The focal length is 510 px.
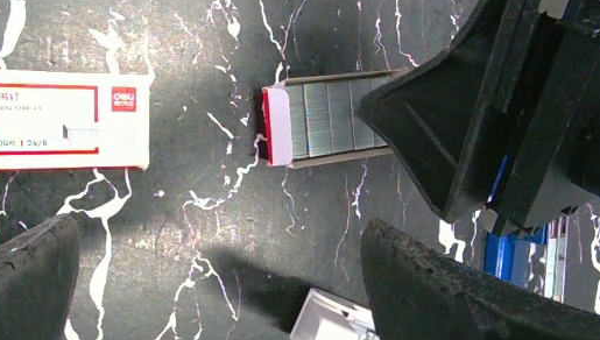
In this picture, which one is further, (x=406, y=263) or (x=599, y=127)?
(x=599, y=127)

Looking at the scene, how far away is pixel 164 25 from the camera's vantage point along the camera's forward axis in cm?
21.2

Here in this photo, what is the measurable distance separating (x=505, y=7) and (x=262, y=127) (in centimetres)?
11.6

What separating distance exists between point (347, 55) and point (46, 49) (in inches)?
5.62

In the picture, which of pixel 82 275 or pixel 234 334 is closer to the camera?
pixel 82 275

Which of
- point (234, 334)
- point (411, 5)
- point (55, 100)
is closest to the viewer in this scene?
point (55, 100)

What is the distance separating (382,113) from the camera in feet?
0.76

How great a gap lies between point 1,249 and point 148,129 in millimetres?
114

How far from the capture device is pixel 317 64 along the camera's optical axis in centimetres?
25.1

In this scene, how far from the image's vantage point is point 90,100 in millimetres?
186

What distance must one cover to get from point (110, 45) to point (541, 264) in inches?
10.34

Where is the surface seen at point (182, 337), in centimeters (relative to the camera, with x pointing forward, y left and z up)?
(23.2, 5.6, -7.9)

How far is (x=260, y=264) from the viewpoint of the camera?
0.814 ft

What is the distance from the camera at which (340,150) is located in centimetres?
25.6

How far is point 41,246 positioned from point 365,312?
190mm

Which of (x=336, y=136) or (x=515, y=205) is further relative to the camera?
(x=336, y=136)

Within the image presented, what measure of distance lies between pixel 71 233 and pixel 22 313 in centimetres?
3.7

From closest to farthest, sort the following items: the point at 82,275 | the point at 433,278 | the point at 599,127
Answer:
the point at 433,278 → the point at 599,127 → the point at 82,275

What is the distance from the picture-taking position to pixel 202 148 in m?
0.23

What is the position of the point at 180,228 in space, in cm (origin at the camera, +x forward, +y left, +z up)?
(22.6, 5.5, -2.7)

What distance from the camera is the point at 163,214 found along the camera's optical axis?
22.1 cm

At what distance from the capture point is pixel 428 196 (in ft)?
0.69

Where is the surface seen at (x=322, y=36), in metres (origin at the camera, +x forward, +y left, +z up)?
(0.250, -0.010, 0.065)
